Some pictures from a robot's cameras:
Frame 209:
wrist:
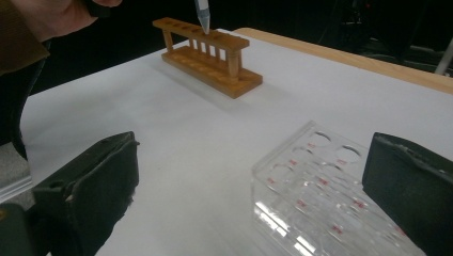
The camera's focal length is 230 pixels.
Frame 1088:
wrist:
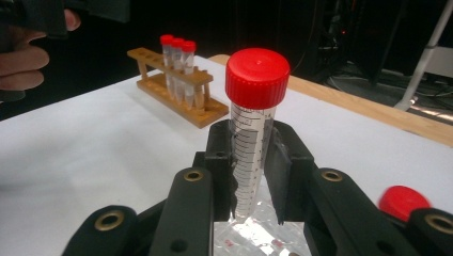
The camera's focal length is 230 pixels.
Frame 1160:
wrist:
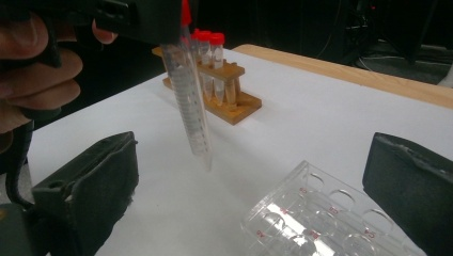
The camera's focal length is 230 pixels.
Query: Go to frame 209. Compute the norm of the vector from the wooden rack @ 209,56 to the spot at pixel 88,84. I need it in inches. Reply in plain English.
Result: Just about 9.8 inches.
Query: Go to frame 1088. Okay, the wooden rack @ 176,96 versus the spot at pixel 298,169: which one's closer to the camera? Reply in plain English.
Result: The spot at pixel 298,169 is closer.
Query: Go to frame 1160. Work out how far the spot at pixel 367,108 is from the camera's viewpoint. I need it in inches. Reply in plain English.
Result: The spot at pixel 367,108 sits about 13.8 inches away.
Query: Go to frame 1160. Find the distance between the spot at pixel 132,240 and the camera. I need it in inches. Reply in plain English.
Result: Somewhere near 9.6 inches.
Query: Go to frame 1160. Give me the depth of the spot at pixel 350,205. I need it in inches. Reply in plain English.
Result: It's about 6.5 inches away.
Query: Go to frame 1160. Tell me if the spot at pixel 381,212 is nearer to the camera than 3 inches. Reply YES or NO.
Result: NO
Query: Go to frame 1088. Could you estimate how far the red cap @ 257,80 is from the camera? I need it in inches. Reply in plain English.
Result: The camera is 2.2 inches from the red cap @ 257,80.
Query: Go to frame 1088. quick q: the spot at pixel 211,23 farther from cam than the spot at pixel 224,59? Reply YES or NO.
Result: YES
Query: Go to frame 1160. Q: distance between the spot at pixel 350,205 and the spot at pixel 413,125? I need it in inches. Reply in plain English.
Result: About 8.8 inches apart.
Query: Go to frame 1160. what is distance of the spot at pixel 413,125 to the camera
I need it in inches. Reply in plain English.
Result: The camera is 12.1 inches from the spot at pixel 413,125.
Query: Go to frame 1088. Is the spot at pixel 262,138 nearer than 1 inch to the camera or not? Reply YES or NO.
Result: NO
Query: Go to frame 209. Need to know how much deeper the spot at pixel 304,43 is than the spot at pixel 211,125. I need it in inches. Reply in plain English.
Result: Close to 9.8 inches.
